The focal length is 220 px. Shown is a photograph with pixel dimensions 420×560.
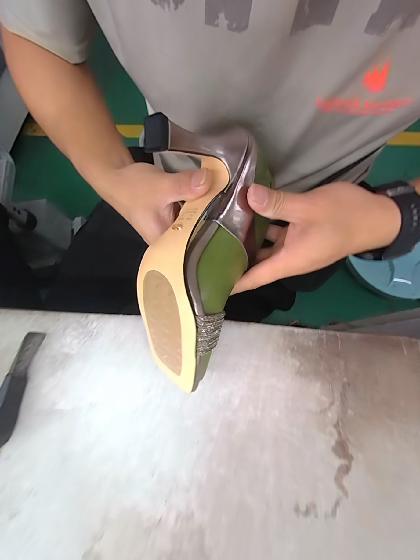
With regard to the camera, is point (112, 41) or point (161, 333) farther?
point (112, 41)

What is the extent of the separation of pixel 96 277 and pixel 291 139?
0.403 metres

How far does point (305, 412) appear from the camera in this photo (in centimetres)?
20.7

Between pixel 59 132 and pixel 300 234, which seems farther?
pixel 59 132

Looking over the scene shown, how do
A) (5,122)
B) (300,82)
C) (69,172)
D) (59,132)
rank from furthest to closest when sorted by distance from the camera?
1. (69,172)
2. (5,122)
3. (59,132)
4. (300,82)

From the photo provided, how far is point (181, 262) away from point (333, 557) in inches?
10.20

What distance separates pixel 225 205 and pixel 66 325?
0.207 metres

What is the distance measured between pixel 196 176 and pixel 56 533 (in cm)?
31.6

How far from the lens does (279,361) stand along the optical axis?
22.3cm

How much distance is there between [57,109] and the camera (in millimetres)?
251

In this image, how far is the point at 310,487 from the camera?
0.191 metres

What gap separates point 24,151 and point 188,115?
165.7 centimetres

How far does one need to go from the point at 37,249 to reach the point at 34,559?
83.2 centimetres

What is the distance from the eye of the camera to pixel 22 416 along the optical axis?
0.214 meters

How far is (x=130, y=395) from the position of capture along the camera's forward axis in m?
0.220

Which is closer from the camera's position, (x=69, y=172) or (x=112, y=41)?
(x=112, y=41)

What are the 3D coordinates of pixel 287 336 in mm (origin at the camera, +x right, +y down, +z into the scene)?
(79, 58, 230)

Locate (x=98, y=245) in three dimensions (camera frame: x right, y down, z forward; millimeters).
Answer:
(-222, -69, 446)

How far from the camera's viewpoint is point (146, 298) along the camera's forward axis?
0.197 metres

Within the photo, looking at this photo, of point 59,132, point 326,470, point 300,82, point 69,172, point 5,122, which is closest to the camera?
point 300,82

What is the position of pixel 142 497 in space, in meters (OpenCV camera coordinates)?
(-0.058, 0.187, 0.193)

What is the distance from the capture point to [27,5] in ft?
0.724

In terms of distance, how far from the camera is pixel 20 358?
215 millimetres
